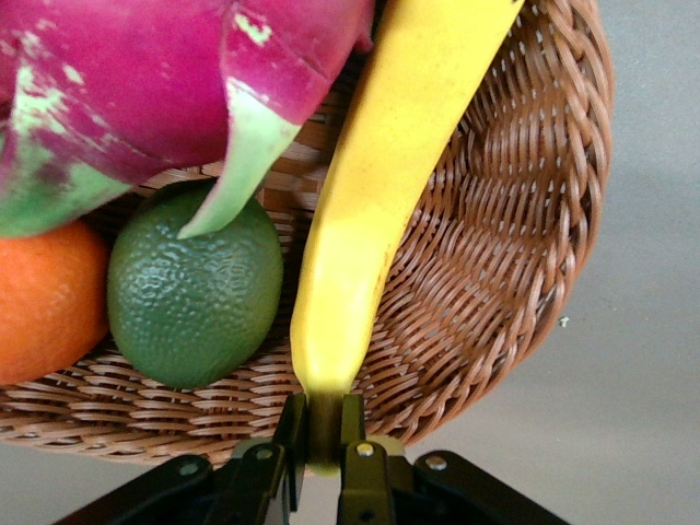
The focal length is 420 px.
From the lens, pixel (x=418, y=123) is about 12.6 centimeters away.
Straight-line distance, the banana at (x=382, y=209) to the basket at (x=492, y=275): 5.6 centimeters.
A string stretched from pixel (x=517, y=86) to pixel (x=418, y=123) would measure 5.0 centimeters.
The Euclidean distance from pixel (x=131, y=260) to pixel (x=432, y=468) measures 11.2 centimeters.
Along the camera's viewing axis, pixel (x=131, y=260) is 13.9 centimeters out.
